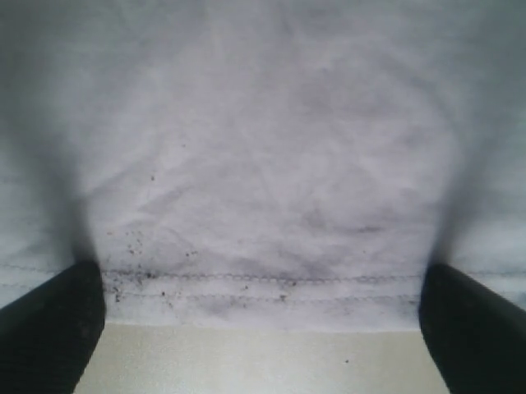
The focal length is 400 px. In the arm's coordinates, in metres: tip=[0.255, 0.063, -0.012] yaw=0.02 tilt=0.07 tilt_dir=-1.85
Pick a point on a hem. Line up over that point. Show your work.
Hem: pixel (271, 283)
Going straight down, the gripper lands at: (267, 294)
Error right in the picture: about 0.001 m
Error up in the picture: about 0.005 m
Picture right, in the arm's axes = (cos(yaw), sin(yaw)) = (cos(0.02), sin(0.02)) = (1.000, 0.020)
Picture up, in the arm's axes = (-sin(yaw), cos(yaw)) = (-0.020, 1.000)
Move = error right * picture right + error up * picture up = 0.001 * (1.000, 0.020) + 0.005 * (-0.020, 1.000) = (0.001, 0.005) m
New position = tip + move = (0.255, 0.063) + (0.001, 0.005) = (0.256, 0.068) m
Distance to move = sqrt(0.001^2 + 0.005^2) = 0.005 m
Already lined up (within 0.02 m)? 0.005 < 0.02, so yes
